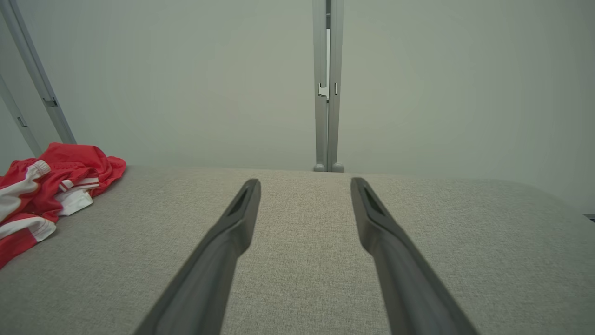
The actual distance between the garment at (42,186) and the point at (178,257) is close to 26.1 cm.
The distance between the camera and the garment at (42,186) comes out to 32.0 cm.
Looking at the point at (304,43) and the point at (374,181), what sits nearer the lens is the point at (374,181).
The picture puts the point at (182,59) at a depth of 63.7 cm.
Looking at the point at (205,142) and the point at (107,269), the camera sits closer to the point at (107,269).
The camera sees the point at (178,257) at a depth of 25.6 cm.
